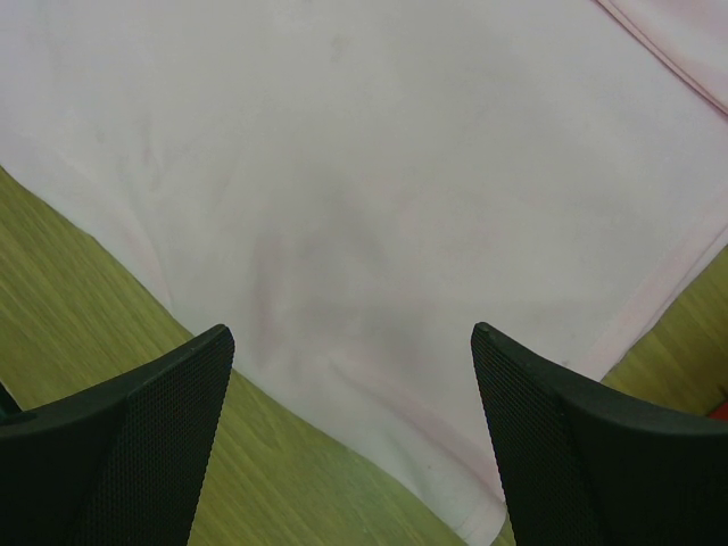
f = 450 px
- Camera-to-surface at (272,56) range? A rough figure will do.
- 25 cm
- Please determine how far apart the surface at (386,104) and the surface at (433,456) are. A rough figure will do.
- 20 cm
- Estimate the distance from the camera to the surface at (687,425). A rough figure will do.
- 6 cm
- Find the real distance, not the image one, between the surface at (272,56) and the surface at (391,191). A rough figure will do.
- 10 cm
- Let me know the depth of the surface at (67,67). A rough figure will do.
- 26 cm
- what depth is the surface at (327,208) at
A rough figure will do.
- 25 cm
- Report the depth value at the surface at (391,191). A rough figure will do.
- 25 cm
